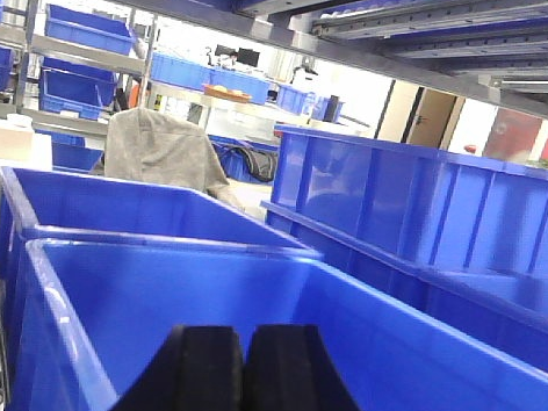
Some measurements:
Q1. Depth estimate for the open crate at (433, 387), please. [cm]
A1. 46.8 cm.

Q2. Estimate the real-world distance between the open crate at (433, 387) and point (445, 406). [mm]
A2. Just about 17 mm.

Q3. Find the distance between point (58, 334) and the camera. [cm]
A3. It's 32.1 cm away.

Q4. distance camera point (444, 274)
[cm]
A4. About 73.2 cm.

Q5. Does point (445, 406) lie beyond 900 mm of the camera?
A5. No

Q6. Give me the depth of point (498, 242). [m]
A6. It's roughly 0.830 m from the lens.

